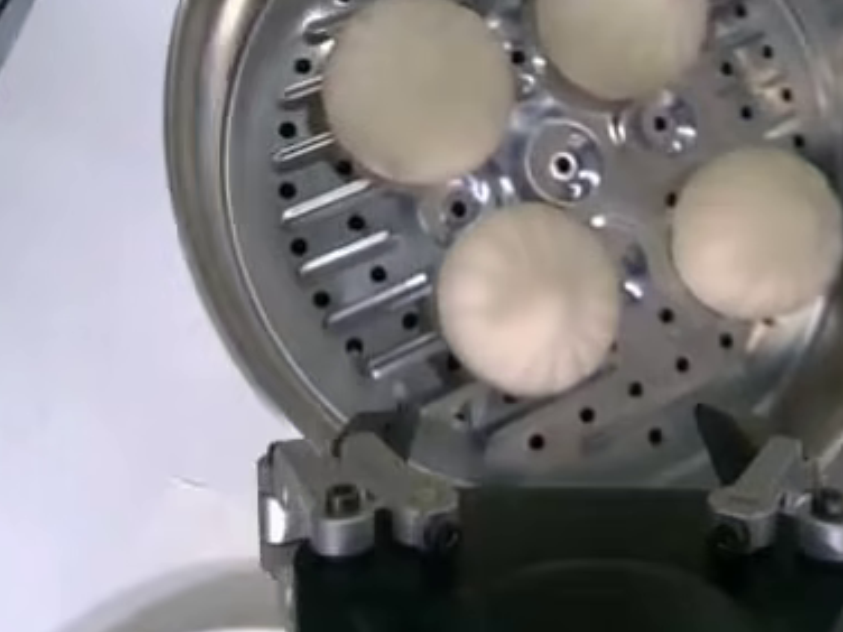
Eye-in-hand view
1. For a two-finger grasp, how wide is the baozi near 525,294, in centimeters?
The baozi near 525,294: about 6.8 cm.
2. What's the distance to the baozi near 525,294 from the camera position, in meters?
It's 0.268 m away.
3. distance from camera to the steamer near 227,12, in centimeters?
Depth: 25.2 cm.
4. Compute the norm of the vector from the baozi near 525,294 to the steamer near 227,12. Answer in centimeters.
My estimate is 14.3 cm.
